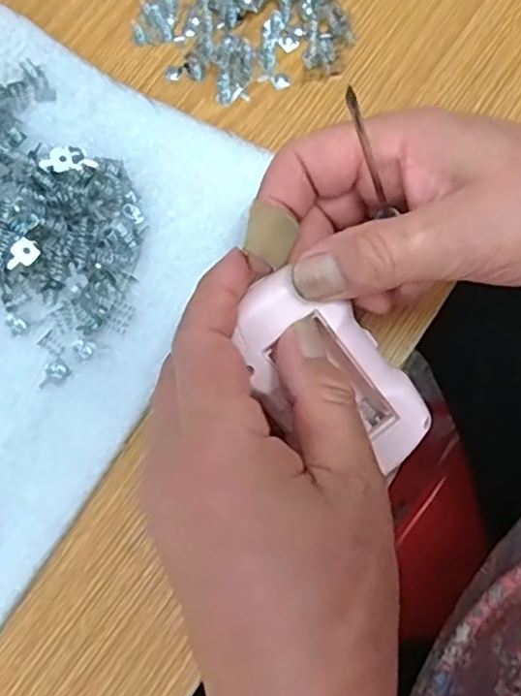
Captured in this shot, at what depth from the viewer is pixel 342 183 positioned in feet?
0.743

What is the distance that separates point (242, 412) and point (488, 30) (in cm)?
25.7

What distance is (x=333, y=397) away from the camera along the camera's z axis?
212 mm

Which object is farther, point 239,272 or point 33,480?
point 33,480

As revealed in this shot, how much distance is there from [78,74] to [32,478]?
0.633ft

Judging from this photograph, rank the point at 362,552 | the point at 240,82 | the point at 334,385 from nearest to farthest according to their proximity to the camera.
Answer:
the point at 362,552
the point at 334,385
the point at 240,82

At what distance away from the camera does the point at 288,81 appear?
12.30 inches

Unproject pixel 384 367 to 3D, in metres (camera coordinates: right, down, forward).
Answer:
(0.047, 0.007, 0.243)

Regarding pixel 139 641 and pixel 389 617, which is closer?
pixel 389 617

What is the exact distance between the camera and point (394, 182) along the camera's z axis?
22.2 cm

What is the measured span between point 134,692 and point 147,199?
202 millimetres

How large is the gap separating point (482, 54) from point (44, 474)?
0.292 metres

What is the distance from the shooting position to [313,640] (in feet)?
0.587

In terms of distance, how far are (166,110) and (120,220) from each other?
6.5 centimetres

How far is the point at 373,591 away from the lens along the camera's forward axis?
7.34 inches

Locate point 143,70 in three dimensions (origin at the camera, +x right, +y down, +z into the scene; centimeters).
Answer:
(-6.0, -14.4, 31.5)

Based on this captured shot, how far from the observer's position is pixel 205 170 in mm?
292

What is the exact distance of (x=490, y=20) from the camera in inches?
12.63

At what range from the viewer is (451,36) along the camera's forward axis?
0.319m

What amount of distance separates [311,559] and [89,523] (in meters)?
0.125

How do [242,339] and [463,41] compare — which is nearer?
[242,339]

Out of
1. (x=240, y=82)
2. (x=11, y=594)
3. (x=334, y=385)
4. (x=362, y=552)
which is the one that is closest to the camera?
(x=362, y=552)

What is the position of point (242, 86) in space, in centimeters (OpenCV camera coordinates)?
(-0.9, -13.3, 31.1)
